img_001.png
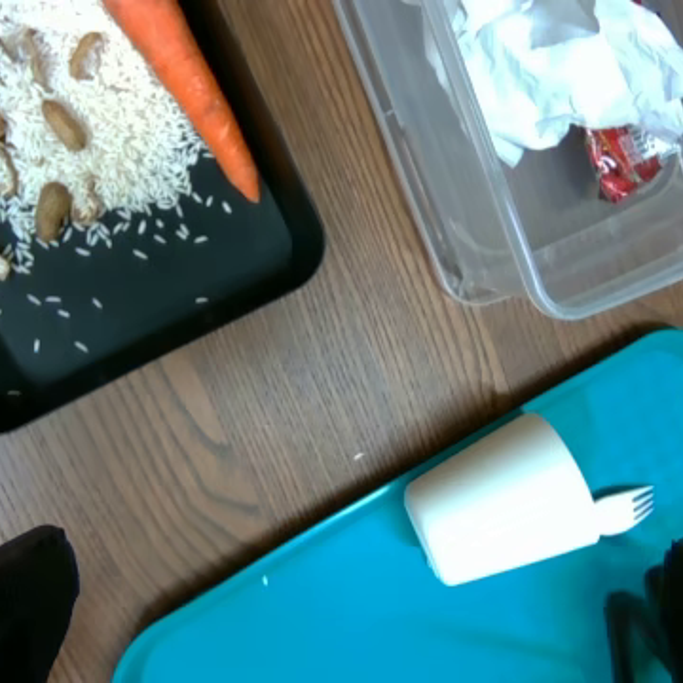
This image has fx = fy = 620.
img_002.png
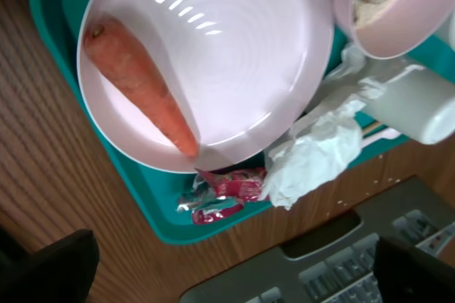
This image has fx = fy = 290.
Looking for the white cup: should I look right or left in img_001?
right

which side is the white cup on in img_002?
right

